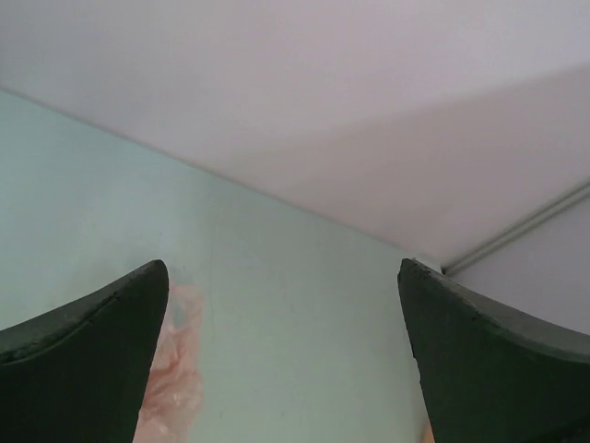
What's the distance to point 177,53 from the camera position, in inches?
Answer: 24.8
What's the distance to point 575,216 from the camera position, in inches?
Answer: 36.2
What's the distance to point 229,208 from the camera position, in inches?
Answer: 31.8
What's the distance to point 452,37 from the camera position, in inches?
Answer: 24.6
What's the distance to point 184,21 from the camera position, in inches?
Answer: 23.3
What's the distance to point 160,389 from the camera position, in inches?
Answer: 18.7
